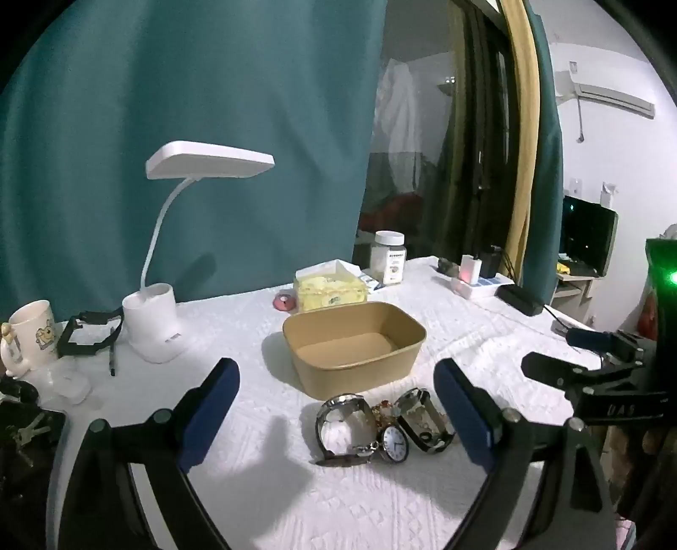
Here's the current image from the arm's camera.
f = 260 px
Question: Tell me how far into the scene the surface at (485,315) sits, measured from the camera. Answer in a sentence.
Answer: It's about 18.1 inches away.

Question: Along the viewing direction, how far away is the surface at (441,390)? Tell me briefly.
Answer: Roughly 3.9 inches.

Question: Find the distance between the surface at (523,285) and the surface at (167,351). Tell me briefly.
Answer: Looks like 51.1 inches.

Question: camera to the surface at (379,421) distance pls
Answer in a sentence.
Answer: I'd estimate 8.9 inches.

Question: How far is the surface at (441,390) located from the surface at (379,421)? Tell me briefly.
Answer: Just about 6.0 inches.

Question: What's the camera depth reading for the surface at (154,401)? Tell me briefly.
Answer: About 8.8 inches from the camera.

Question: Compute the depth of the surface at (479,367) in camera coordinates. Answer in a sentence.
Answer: The camera is 12.6 inches from the surface at (479,367).

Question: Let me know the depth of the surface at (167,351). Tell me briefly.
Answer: Maybe 11.8 inches.

